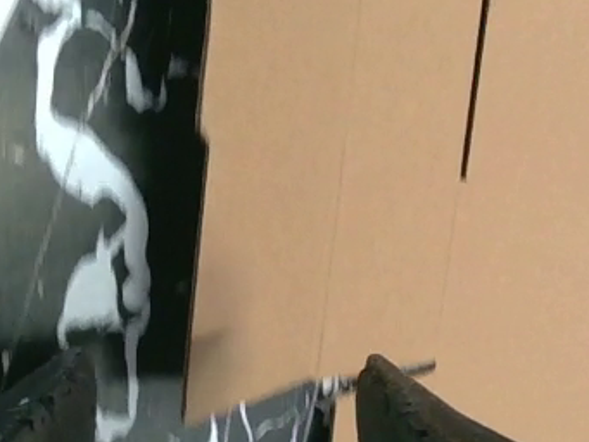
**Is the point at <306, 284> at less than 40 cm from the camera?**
Yes

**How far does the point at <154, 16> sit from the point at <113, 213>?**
4.1 cm

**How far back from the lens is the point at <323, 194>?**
19.8 cm

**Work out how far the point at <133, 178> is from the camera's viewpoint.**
15.5 cm

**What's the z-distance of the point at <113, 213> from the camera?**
15.2 cm

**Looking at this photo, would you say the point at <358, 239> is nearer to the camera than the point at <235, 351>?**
No

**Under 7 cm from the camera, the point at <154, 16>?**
No

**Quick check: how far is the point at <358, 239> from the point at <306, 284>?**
2.4 cm

